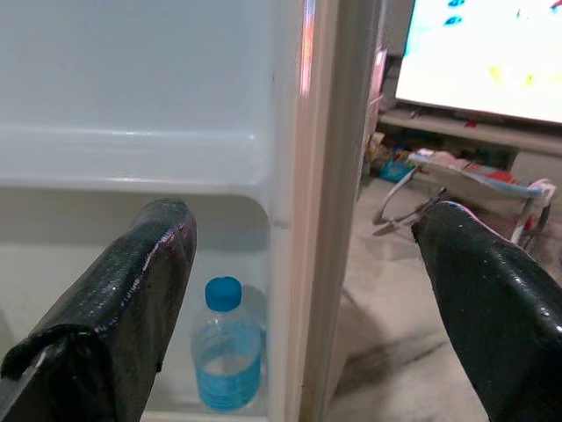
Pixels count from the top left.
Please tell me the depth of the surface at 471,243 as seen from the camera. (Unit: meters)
Close to 0.079 m.
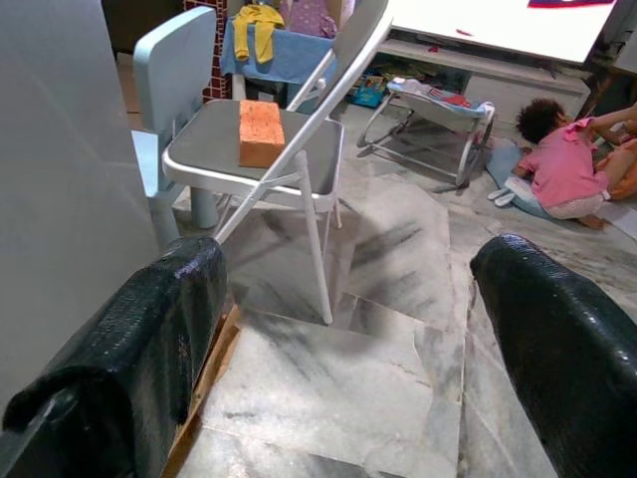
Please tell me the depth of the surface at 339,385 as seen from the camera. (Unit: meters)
Close to 0.957 m.
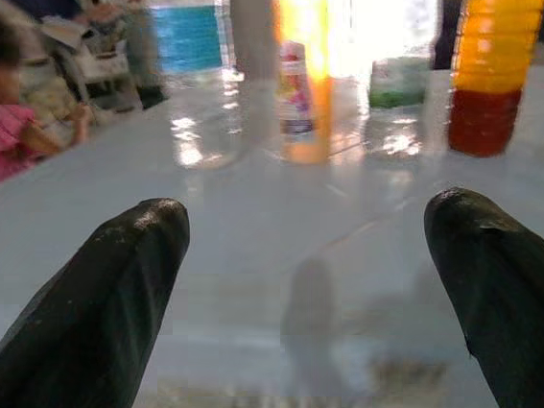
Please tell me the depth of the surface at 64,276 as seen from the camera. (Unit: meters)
Close to 0.066 m.
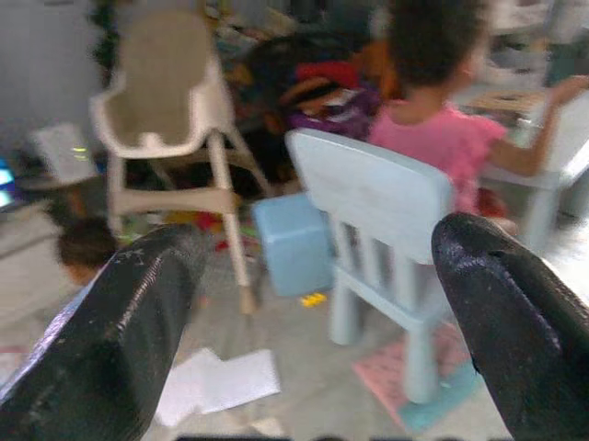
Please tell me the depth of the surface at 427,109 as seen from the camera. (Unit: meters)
Close to 0.771 m.
